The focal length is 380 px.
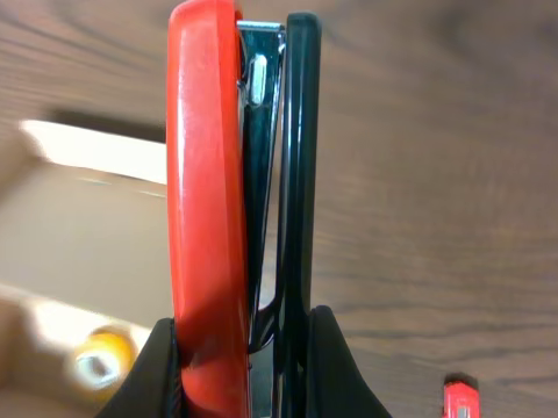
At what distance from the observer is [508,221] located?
31.2 cm

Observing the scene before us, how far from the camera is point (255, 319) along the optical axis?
74mm

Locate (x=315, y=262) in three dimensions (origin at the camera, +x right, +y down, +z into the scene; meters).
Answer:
(0.030, 0.045, 0.322)

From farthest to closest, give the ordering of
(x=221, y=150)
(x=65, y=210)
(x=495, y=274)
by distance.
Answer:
(x=495, y=274) > (x=65, y=210) > (x=221, y=150)

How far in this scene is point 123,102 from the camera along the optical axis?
325mm

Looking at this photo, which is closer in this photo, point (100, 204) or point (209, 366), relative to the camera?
point (209, 366)

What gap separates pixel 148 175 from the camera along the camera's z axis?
1.050ft

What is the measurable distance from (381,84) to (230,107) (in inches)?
10.86

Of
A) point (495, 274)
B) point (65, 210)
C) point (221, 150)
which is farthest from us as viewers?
point (495, 274)

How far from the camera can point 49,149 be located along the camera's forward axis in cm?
32.5

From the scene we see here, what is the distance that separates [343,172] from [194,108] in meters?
0.262

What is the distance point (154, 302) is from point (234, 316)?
19.7 cm

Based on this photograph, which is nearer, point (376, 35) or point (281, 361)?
point (281, 361)

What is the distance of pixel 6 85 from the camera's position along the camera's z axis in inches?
13.02

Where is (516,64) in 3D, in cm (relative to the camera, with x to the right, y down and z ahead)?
(18.0, -11.0, 30.6)

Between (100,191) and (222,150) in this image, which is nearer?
(222,150)

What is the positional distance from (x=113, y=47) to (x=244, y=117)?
1.044 ft

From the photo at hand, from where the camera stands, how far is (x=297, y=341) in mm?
76

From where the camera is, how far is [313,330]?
0.074 metres

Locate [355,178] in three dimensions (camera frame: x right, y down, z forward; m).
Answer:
(0.061, -0.025, 0.317)

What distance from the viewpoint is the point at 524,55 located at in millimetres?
305

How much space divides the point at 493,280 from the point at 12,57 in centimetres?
46.5

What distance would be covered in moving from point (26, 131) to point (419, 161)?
0.353m
